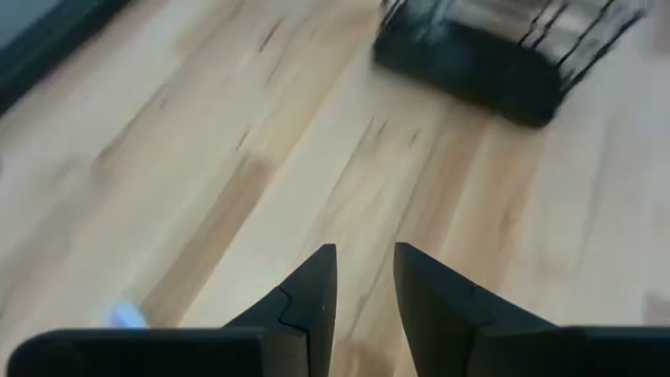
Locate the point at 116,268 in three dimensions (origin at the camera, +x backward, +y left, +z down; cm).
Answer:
(-22.4, 14.7, 5.1)

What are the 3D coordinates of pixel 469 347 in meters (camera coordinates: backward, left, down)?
(-0.060, -0.023, 0.028)

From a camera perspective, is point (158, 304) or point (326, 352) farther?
point (158, 304)

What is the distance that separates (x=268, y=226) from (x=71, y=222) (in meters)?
0.140

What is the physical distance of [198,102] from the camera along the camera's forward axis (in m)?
0.281

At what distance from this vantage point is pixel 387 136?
269mm

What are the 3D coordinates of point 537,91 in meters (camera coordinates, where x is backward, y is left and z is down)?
(-0.270, -0.161, -0.080)

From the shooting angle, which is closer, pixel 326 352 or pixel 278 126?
pixel 326 352

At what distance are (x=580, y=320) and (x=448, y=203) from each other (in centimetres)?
10.9

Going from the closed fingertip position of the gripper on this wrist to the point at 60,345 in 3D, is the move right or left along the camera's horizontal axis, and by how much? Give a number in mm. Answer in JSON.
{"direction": "left", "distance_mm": 39}

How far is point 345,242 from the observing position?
0.233 metres

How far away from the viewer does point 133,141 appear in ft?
0.870

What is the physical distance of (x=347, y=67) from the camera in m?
0.299

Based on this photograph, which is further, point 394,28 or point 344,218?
point 394,28

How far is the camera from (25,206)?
242 millimetres

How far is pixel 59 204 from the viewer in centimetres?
24.3

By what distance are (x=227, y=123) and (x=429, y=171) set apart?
0.538ft

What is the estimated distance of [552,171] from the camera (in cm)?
25.7

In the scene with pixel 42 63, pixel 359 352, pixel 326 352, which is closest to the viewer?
pixel 326 352

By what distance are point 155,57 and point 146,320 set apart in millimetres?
226

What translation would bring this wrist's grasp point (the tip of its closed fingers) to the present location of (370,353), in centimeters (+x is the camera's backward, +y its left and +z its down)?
(-9.5, -1.0, 7.9)

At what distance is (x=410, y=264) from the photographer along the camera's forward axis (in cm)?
8.9

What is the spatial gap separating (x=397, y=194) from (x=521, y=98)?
129 mm

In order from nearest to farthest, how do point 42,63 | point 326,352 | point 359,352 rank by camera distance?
point 326,352 → point 359,352 → point 42,63

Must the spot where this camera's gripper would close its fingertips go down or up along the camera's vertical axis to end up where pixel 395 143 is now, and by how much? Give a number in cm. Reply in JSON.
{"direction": "up", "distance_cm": 5.6}

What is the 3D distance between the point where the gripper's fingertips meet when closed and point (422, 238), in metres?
0.135

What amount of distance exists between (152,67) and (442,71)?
25.1 cm
